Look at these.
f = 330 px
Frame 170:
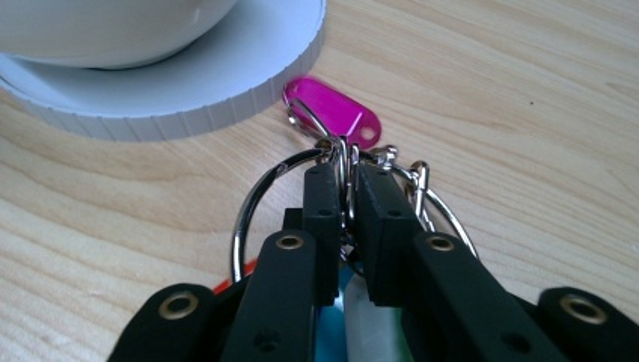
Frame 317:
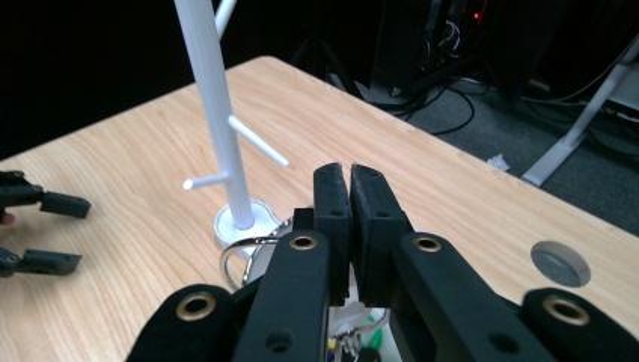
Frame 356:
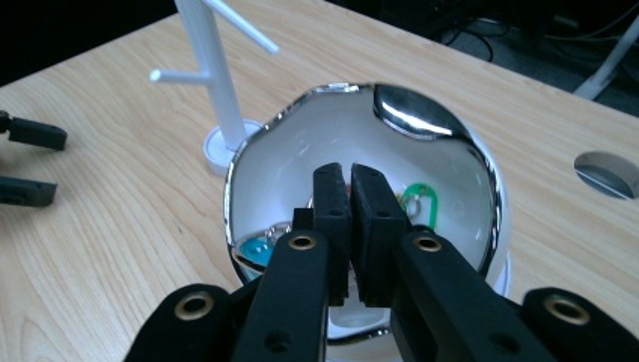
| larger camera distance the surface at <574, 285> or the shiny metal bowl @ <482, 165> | the surface at <574, 285> |
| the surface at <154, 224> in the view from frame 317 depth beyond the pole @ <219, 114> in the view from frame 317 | 0.111 m |
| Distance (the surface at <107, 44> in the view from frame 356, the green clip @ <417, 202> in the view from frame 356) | 0.459 m |
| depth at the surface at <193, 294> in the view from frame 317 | 0.060 m |
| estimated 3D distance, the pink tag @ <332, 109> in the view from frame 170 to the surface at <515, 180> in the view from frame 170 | 0.086 m |
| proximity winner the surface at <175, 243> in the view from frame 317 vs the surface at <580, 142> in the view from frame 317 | the surface at <175, 243> in the view from frame 317 |
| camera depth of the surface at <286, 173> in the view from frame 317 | 0.392 m |
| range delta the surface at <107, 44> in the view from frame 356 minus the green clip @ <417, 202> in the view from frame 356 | 0.237 m |
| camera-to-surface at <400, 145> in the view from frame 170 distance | 0.148 m |
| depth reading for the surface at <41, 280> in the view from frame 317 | 0.297 m |
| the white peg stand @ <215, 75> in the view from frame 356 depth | 0.222 m |
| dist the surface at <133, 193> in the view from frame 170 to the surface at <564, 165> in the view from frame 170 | 0.187 m |
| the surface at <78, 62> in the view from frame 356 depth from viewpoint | 0.409 m |
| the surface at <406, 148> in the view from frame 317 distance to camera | 0.424 m |
